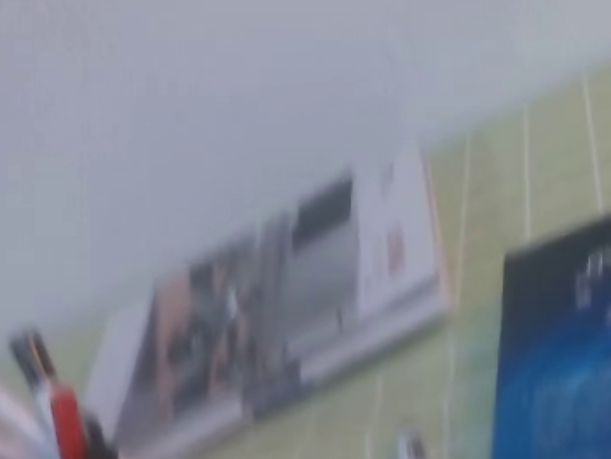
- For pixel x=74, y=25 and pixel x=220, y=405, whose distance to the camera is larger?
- pixel x=74, y=25
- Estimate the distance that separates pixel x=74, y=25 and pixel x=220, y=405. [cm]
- about 33.3 cm
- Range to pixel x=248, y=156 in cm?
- about 85.1 cm
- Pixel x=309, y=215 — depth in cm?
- about 79.0 cm
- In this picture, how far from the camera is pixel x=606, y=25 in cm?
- about 74.9 cm
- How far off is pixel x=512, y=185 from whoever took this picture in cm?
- about 69.6 cm
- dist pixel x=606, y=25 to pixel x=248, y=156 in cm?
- about 29.1 cm
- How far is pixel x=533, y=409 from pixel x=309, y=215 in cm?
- about 36.8 cm
